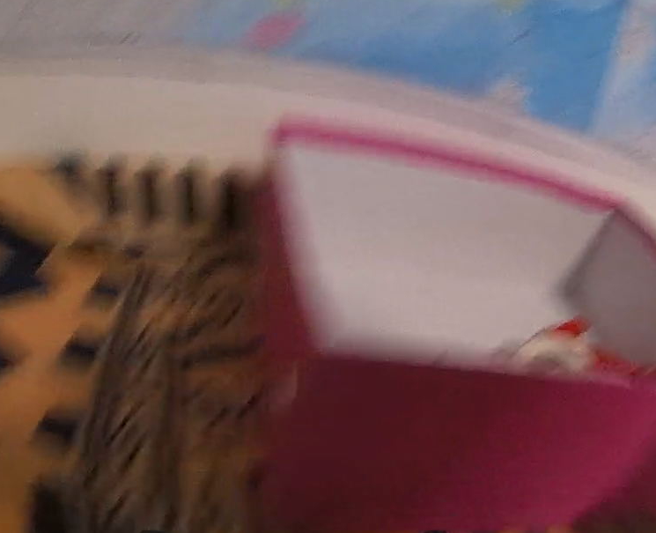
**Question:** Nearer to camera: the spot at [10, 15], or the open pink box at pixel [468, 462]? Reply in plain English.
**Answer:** The open pink box at pixel [468, 462] is the nearer one.

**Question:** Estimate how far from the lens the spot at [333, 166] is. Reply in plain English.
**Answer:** It's about 37.2 cm away.

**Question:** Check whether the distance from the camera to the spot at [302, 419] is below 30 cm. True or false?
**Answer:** true

